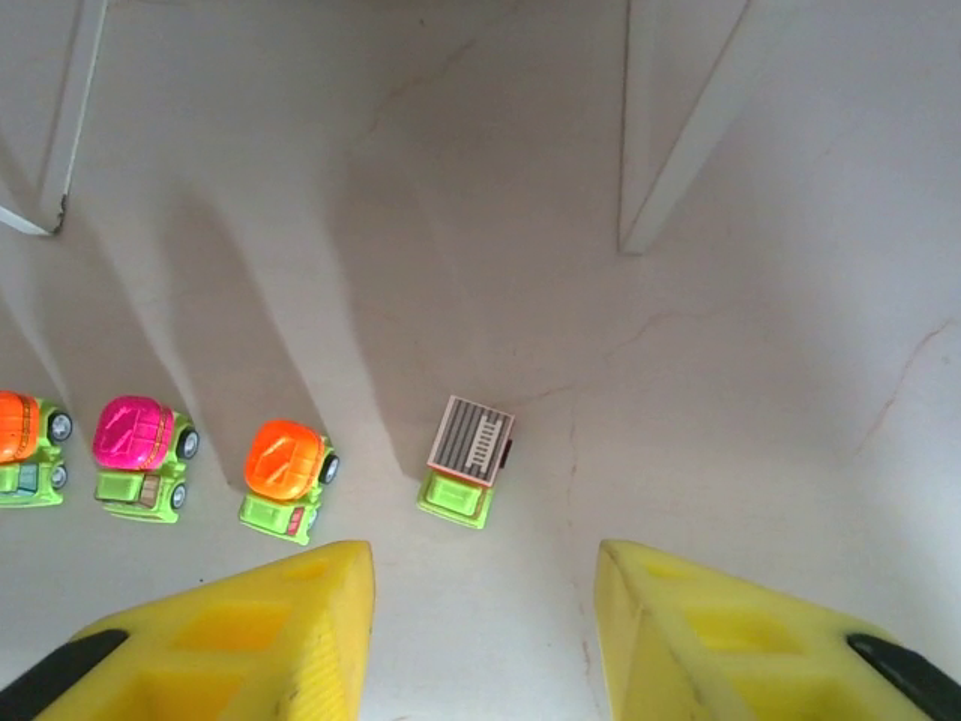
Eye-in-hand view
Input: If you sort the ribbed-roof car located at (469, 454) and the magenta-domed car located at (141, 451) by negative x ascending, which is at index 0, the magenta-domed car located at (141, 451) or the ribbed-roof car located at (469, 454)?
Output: The ribbed-roof car.
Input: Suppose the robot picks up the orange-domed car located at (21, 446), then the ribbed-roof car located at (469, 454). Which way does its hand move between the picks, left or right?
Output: Right.
